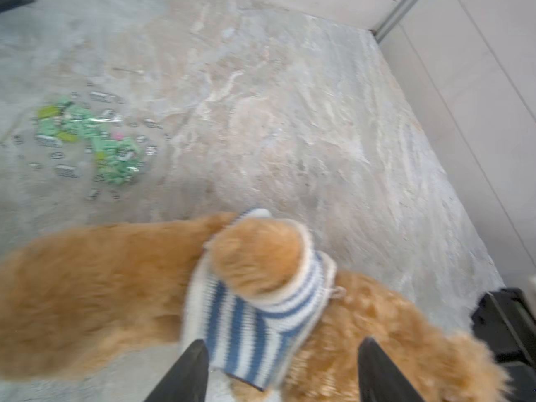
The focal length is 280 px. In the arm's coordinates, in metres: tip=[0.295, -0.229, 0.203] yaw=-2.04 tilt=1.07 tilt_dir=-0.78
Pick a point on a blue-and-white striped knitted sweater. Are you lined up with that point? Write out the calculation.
Blue-and-white striped knitted sweater: at (255, 316)
Spot straight below the gripper: (216, 359)
Gap right in the picture: about 0.011 m
Gap up in the picture: about 0.017 m
Picture right, in the arm's axes = (cos(yaw), sin(yaw)) = (cos(-2.04), sin(-2.04)) = (-0.452, -0.892)
Picture up, in the arm's axes = (-sin(yaw), cos(yaw)) = (0.892, -0.452)
Move = gap right * picture right + gap up * picture up = 0.011 * (-0.452, -0.892) + 0.017 * (0.892, -0.452) = (0.010, -0.017) m
Goal = tip + move = (0.295, -0.229) + (0.010, -0.017) = (0.305, -0.246) m
Length of the move = sqrt(0.010^2 + (-0.017)^2) = 0.01972 m
Lined up (within 0.02 m)? 0.01972 < 0.02, so yes
